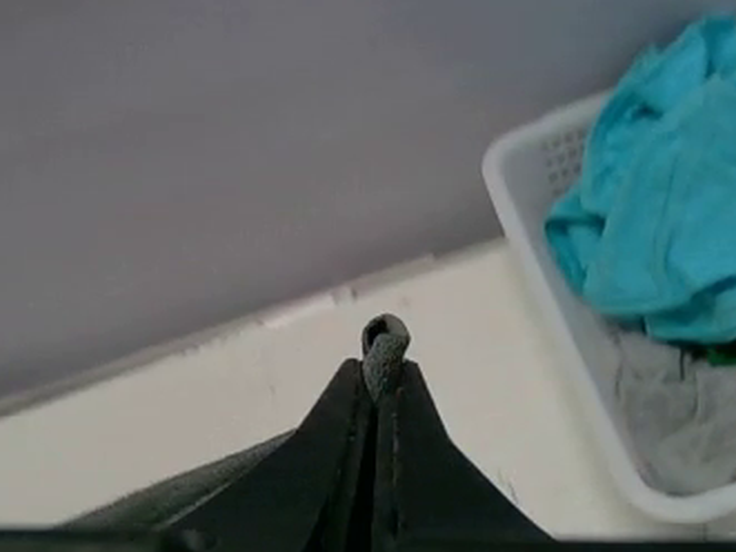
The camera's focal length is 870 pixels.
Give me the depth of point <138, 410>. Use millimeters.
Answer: 772
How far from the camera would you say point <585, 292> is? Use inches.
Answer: 24.6
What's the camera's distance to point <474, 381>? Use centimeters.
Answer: 67.3
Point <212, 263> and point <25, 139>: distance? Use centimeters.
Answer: 18.3
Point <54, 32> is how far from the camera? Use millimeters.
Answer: 599
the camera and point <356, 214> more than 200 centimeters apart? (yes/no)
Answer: No.
